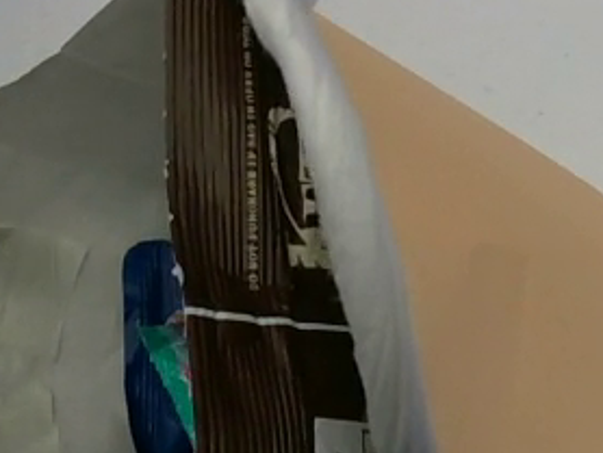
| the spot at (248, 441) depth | 16.4 centimeters. |
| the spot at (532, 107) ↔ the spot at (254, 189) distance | 33.6 centimeters. |
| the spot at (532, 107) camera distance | 48.7 centimeters. |
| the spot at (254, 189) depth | 18.8 centimeters. |
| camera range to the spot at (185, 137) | 18.9 centimeters. |
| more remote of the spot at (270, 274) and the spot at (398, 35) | The spot at (398, 35). |
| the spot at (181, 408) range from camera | 27.6 centimeters. |
